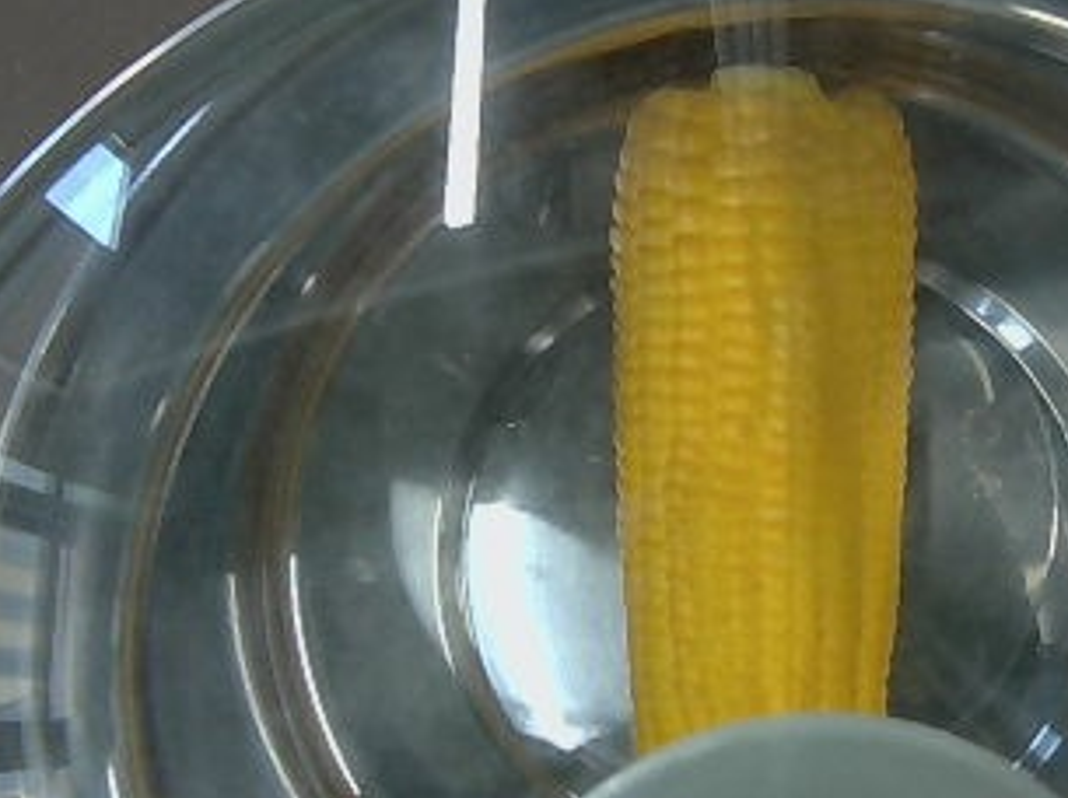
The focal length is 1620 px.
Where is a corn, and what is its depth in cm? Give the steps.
Location: (768, 201)
Opposite edges: (618, 409), (905, 409)
Apparent size = 905 - 618 = 287 px
Actual size ≈ 4.8 cm
Depth = focal length × actual size / apparent size = 1620 × 4.8 / 287 = 27.1 cm
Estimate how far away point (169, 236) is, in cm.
21.0
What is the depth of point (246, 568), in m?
0.26
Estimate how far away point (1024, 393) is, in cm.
31.8
